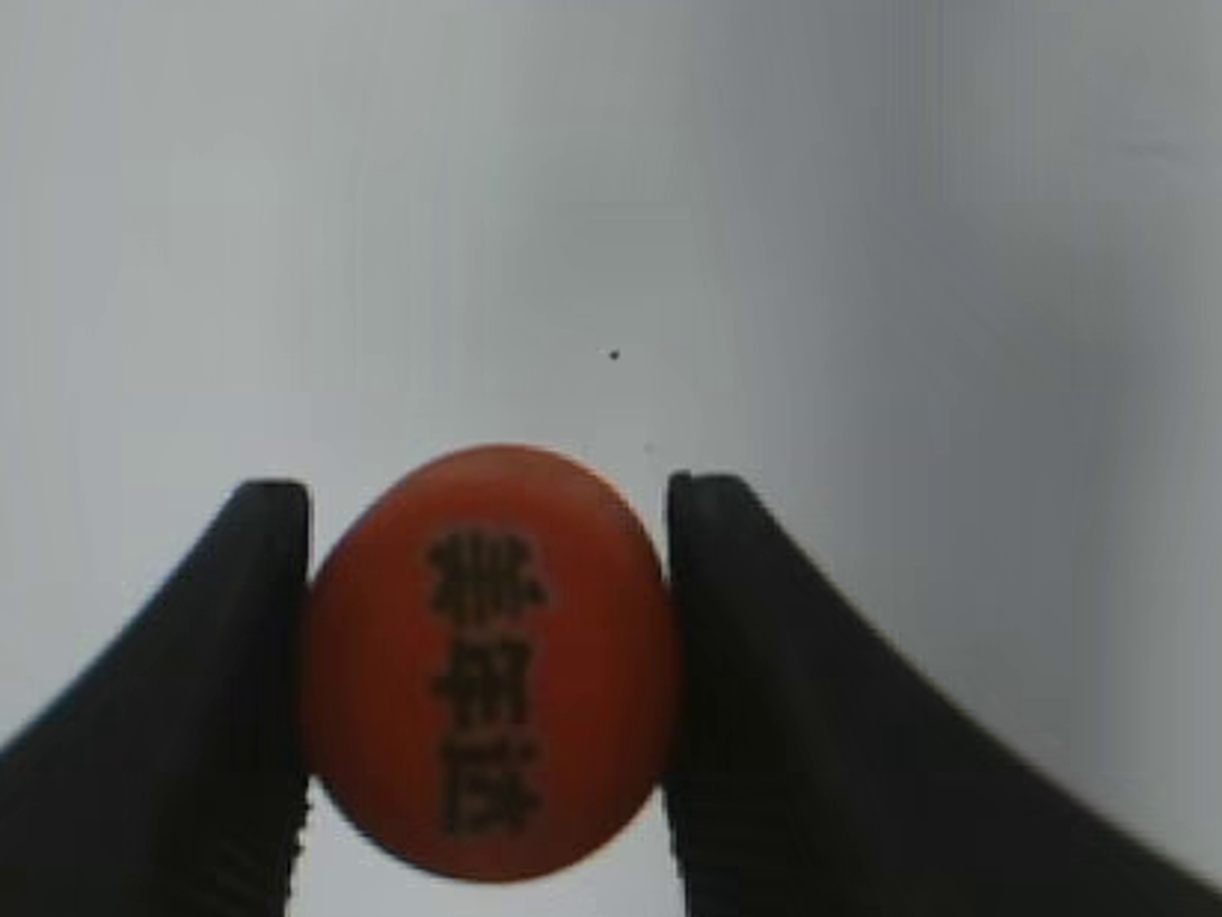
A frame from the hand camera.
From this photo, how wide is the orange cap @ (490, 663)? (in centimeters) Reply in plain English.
About 2.6cm across.
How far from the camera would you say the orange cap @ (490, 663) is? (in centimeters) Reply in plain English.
9.8cm, roughly.
